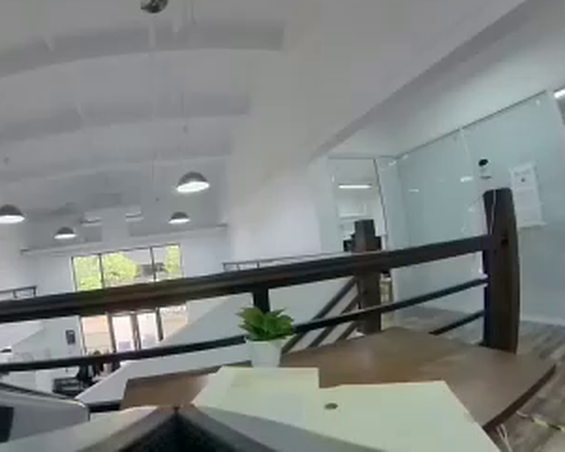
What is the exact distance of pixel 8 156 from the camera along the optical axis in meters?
3.263

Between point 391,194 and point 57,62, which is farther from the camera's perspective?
point 391,194

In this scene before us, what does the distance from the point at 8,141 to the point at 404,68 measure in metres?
5.033

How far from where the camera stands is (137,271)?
17.621 ft

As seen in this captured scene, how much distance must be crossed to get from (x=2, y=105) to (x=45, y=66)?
971 mm

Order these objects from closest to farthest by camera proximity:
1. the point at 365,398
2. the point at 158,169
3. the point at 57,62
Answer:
1. the point at 365,398
2. the point at 57,62
3. the point at 158,169

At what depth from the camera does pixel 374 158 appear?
4857 millimetres

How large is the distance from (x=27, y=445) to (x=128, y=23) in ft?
11.891

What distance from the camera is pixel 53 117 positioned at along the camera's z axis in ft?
10.310

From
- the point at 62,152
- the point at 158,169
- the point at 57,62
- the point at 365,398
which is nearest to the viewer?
the point at 365,398

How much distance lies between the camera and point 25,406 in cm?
7.9

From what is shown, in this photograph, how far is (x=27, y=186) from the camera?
4016 mm

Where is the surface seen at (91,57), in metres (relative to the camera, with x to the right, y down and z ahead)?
(-2.027, -2.102, 2.624)

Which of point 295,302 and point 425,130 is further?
point 425,130

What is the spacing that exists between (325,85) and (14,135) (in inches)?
171.40

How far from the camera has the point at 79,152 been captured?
406.8 cm

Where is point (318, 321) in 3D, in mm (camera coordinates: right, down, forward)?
(145, 353, 1071)

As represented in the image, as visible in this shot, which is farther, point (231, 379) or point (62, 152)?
point (62, 152)

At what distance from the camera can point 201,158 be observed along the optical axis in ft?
17.697

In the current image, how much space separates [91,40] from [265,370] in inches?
142.28

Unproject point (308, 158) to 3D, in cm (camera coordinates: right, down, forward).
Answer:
(35.1, -86.3, 381.9)

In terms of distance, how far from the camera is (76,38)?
90.89 inches

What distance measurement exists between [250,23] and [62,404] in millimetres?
3871
